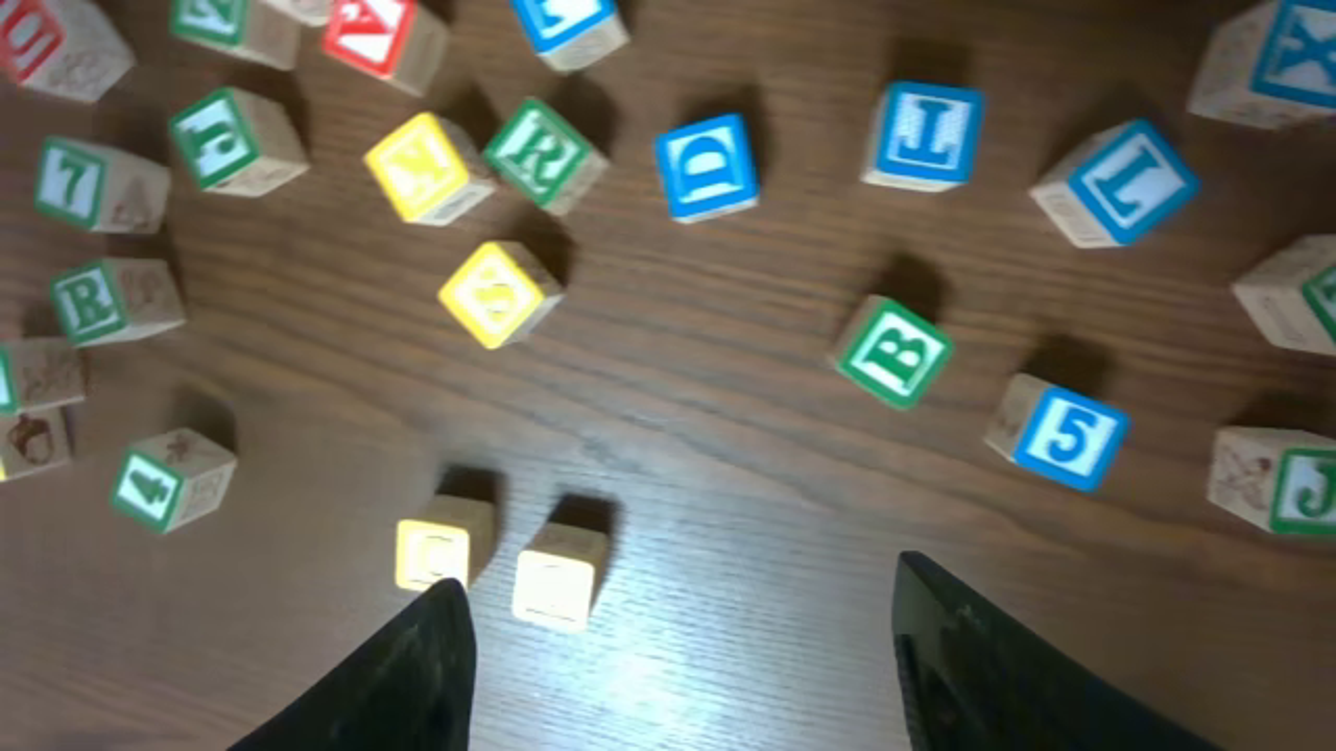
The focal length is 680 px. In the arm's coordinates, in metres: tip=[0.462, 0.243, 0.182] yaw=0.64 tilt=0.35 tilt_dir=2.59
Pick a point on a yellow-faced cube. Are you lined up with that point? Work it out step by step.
Yellow-faced cube: at (504, 293)
Going straight down, the gripper lands at: (723, 410)
Gap right in the picture ≈ -0.081 m
Gap up in the picture ≈ 0.047 m
Picture right, in the arm's axes = (cos(yaw), sin(yaw)) = (cos(0.64), sin(0.64)) = (0.802, 0.597)
Picture up, in the arm's axes = (-sin(yaw), cos(yaw)) = (-0.597, 0.802)
Move = gap right * picture right + gap up * picture up = -0.081 * (0.802, 0.597) + 0.047 * (-0.597, 0.802) = (-0.093, -0.011) m
Target = tip + move = (0.462, 0.243) + (-0.093, -0.011) = (0.369, 0.232) m
Length of the move = sqrt((-0.093)^2 + (-0.011)^2) = 0.094 m
Lined up (within 0.02 m)? 0.094 >= 0.02, so no
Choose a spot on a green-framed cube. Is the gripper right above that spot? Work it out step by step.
Green-framed cube: at (545, 157)
Going straight down, the gripper lands at: (723, 410)
Gap right in the picture ≈ -0.064 m
Gap up in the picture ≈ 0.095 m
Picture right, in the arm's axes = (cos(yaw), sin(yaw)) = (cos(0.64), sin(0.64)) = (0.802, 0.597)
Picture up, in the arm's axes = (-sin(yaw), cos(yaw)) = (-0.597, 0.802)
Move = gap right * picture right + gap up * picture up = -0.064 * (0.802, 0.597) + 0.095 * (-0.597, 0.802) = (-0.108, 0.038) m
Target = tip + move = (0.462, 0.243) + (-0.108, 0.038) = (0.354, 0.281) m
Length of the move = sqrt((-0.108)^2 + 0.038^2) = 0.114 m
Lined up (within 0.02 m)? 0.114 >= 0.02, so no
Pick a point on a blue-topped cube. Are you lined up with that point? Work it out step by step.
Blue-topped cube: at (706, 167)
Going straight down, the gripper lands at: (723, 410)
Gap right in the picture ≈ -0.006 m
Gap up in the picture ≈ 0.091 m
Picture right, in the arm's axes = (cos(yaw), sin(yaw)) = (cos(0.64), sin(0.64)) = (0.802, 0.597)
Picture up, in the arm's axes = (-sin(yaw), cos(yaw)) = (-0.597, 0.802)
Move = gap right * picture right + gap up * picture up = -0.006 * (0.802, 0.597) + 0.091 * (-0.597, 0.802) = (-0.059, 0.069) m
Target = tip + move = (0.462, 0.243) + (-0.059, 0.069) = (0.403, 0.312) m
Length of the move = sqrt((-0.059)^2 + 0.069^2) = 0.091 m
Lined up (within 0.02 m)? 0.091 >= 0.02, so no
